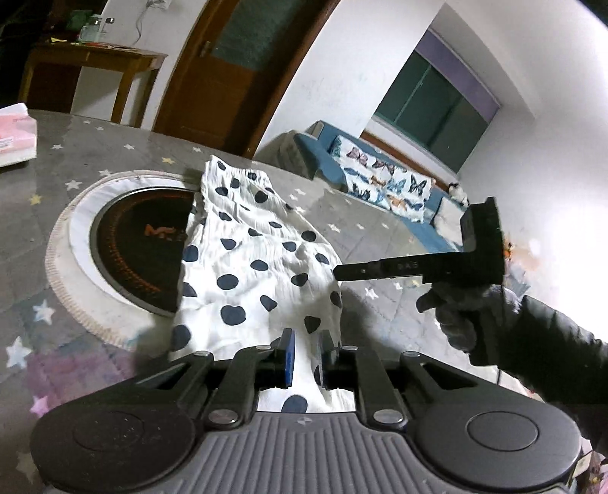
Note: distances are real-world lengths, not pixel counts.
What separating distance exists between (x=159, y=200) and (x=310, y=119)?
2.067m

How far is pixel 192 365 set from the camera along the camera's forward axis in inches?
3.35

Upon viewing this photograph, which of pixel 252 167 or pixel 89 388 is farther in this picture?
pixel 252 167

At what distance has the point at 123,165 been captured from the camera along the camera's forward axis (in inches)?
13.70

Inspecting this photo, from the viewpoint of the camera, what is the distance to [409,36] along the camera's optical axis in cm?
164.2

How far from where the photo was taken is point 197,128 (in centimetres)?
204.0

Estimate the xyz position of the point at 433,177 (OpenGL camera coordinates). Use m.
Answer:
(1.523, 1.078, -3.008)

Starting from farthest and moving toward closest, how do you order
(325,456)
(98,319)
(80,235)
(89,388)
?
1. (80,235)
2. (98,319)
3. (89,388)
4. (325,456)

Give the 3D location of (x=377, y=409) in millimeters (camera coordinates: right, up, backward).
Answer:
(17, -34, -60)

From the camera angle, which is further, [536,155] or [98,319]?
[536,155]

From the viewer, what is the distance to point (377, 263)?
28.6 cm

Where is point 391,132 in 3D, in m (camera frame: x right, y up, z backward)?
(0.897, 1.426, -2.639)

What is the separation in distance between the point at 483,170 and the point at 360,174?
7.212 ft

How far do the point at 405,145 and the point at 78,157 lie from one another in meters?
3.085

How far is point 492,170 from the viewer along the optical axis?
2927 millimetres

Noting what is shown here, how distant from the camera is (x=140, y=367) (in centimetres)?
16.9

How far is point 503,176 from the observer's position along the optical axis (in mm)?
2778

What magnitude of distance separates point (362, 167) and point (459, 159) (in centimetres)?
214.2

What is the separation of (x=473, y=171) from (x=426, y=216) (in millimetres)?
1353

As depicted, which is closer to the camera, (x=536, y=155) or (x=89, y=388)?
(x=89, y=388)

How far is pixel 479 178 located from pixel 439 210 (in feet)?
3.706

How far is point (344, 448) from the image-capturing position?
48 mm

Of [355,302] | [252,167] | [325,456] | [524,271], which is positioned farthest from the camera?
[524,271]
